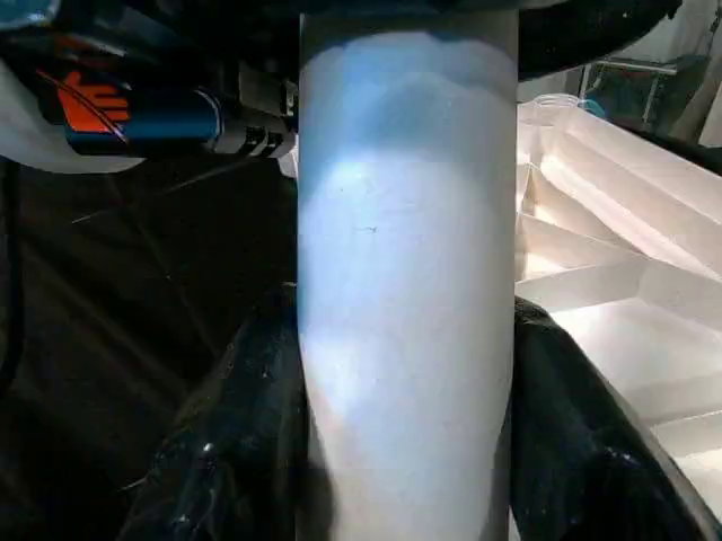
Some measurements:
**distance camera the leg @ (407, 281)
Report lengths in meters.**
0.071 meters

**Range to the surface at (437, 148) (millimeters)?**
70 millimeters

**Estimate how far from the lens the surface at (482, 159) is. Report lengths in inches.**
2.9 inches

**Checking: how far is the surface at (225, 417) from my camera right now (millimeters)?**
63 millimeters

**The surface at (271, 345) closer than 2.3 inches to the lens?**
no

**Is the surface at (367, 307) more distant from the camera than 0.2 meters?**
no

